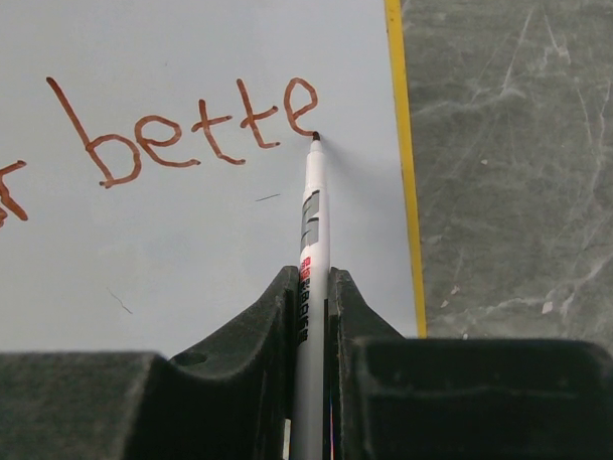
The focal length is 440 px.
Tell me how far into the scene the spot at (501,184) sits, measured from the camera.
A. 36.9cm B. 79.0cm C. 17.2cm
A. 36.9cm
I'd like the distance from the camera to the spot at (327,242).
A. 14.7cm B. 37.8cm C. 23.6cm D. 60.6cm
A. 14.7cm
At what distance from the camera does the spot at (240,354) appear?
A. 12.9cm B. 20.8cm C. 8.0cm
C. 8.0cm
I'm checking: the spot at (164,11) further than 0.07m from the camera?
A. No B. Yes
B. Yes
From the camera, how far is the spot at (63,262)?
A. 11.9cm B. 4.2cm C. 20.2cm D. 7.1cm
C. 20.2cm
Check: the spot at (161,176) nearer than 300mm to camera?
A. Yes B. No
A. Yes
